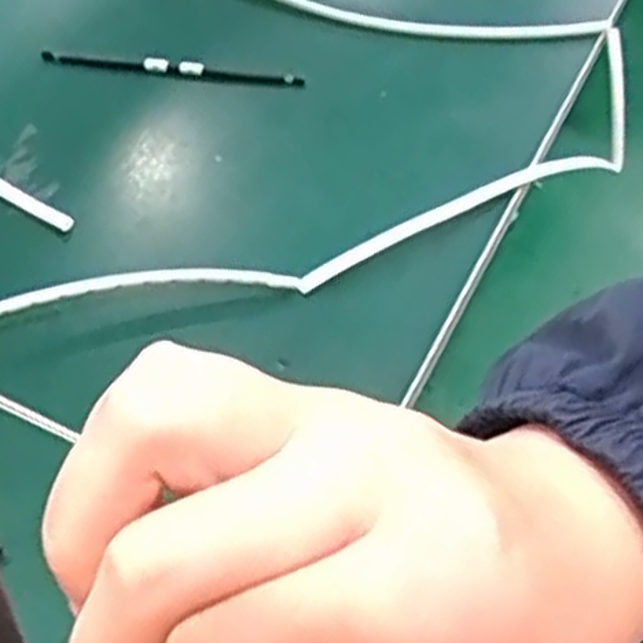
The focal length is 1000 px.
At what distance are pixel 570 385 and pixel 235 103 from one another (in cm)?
37.4

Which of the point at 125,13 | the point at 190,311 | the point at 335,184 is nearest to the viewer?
the point at 190,311

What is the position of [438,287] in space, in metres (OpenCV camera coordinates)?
(0.062, -0.018, 0.528)

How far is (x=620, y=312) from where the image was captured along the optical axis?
0.30 metres

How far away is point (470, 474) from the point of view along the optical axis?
17.7 cm

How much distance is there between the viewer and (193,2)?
0.63 meters

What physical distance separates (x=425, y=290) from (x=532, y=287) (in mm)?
941

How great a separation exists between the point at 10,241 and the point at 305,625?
39.5 centimetres

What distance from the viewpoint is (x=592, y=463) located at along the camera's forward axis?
0.762ft

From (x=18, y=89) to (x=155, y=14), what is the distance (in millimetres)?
104

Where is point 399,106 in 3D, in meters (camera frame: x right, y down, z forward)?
(0.047, -0.129, 0.592)

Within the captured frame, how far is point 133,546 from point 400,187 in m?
0.41

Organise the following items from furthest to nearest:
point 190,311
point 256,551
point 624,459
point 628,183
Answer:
point 628,183, point 190,311, point 624,459, point 256,551

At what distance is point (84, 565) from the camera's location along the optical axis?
16.8 cm

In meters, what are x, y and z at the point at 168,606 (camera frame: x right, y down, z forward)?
(-0.023, 0.043, 0.156)

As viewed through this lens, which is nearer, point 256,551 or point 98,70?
point 256,551

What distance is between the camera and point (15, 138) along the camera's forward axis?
1.813ft

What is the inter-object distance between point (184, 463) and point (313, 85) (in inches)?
18.10

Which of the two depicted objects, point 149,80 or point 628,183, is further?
point 628,183

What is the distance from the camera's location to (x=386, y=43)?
2.039 feet

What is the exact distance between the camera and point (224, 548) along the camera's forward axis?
0.525 ft

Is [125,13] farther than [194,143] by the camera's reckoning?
Yes

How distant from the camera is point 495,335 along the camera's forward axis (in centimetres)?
138.8
